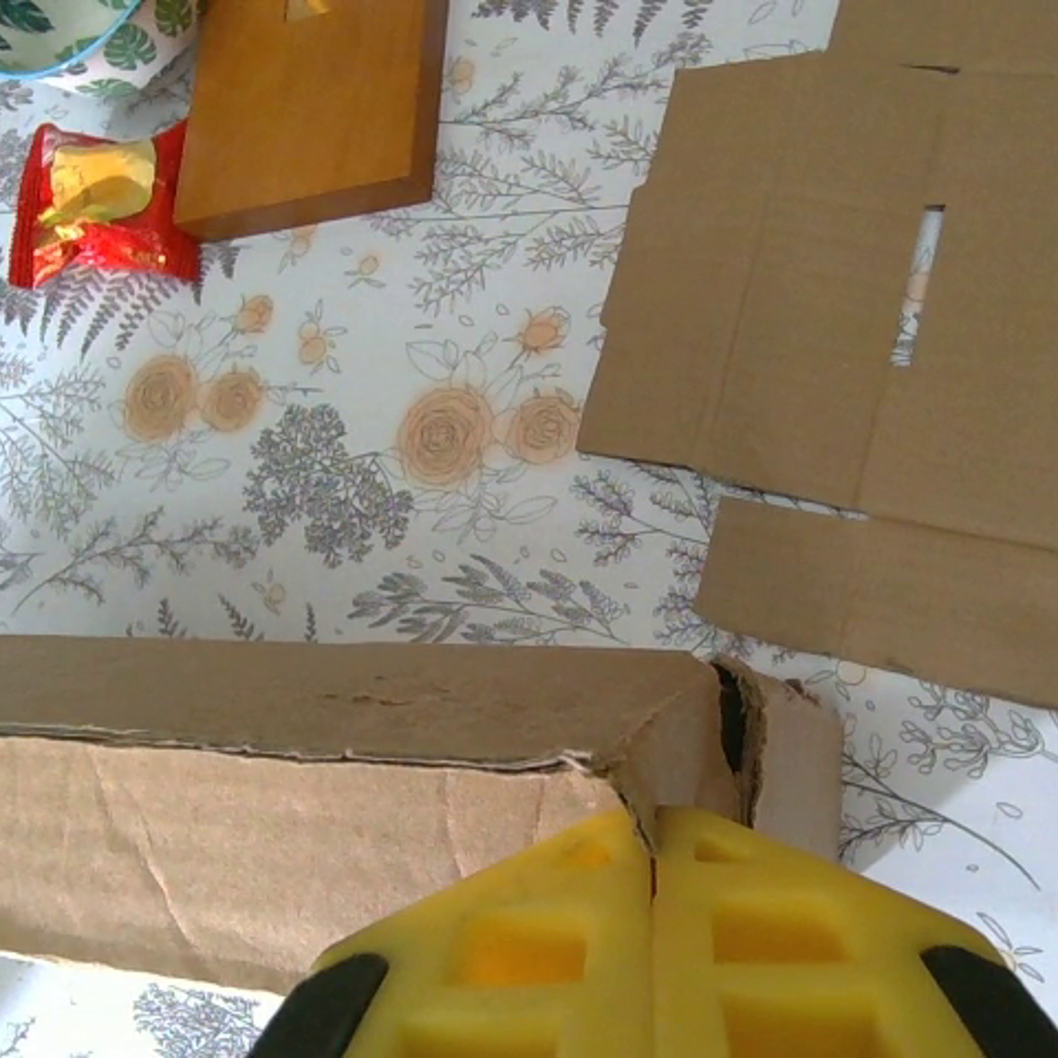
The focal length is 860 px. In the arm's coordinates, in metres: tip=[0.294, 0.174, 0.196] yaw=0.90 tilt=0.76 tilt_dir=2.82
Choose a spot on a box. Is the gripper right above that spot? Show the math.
Box: pixel (988, 331)
Spot straight below the gripper: (830, 796)
Error right in the picture ≈ 0.061 m
Error up in the picture ≈ 0.143 m
Picture right, in the arm's axes = (cos(yaw), sin(yaw)) = (cos(0.90), sin(0.90)) = (0.622, 0.783)
Picture up, in the arm's axes = (-sin(yaw), cos(yaw)) = (-0.783, 0.622)
Move = error right × picture right + error up × picture up = 0.061 × (0.622, 0.783) + 0.143 × (-0.783, 0.622) = (-0.074, 0.137) m
Goal = tip + move = (0.294, 0.174) + (-0.074, 0.137) = (0.220, 0.311) m
Length of the move = √((-0.074)² + 0.137²) = 0.156 m
Lined up (within 0.02 m)? 0.156 ≥ 0.02, so no
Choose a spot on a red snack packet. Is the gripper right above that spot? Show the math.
Red snack packet: pixel (84, 199)
Spot straight below the gripper: (830, 796)
Error right in the picture ≈ -0.312 m
Error up in the picture ≈ 0.261 m
Picture right, in the arm's axes = (cos(yaw), sin(yaw)) = (cos(0.90), sin(0.90)) = (0.622, 0.783)
Picture up, in the arm's axes = (-sin(yaw), cos(yaw)) = (-0.783, 0.622)
Move = error right × picture right + error up × picture up = -0.312 × (0.622, 0.783) + 0.261 × (-0.783, 0.622) = (-0.398, -0.082) m
Goal = tip + move = (0.294, 0.174) + (-0.398, -0.082) = (-0.104, 0.092) m
Length of the move = √((-0.398)² + (-0.082)²) = 0.406 m
Lined up (within 0.02 m)? 0.406 ≥ 0.02, so no
